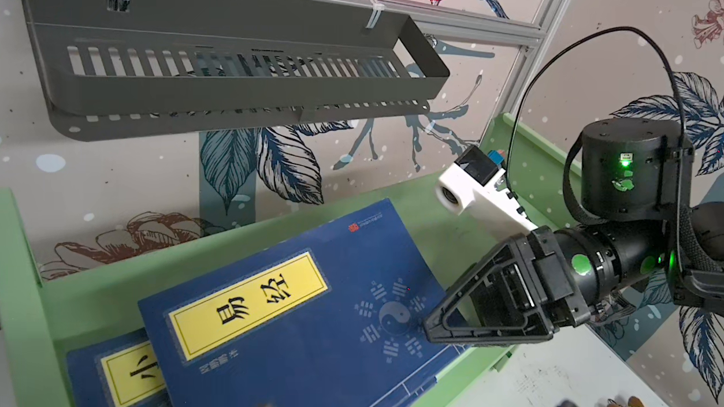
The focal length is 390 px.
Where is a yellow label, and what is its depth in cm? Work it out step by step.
Pixel: (255, 300)
Edge pixels: (236, 283), (258, 326)
Size in the image = √((258 − 236)² + (326 − 283)²) = 48 px
Physical size ≈ 3.0 cm
Distance = focal length × physical size / size in the image = 390 × 3.0 / 48 = 24.4 cm
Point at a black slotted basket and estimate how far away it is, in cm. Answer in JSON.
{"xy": [212, 57], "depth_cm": 40.4}
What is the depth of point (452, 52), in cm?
73.7
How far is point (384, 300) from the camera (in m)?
0.293
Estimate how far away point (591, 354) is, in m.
0.760
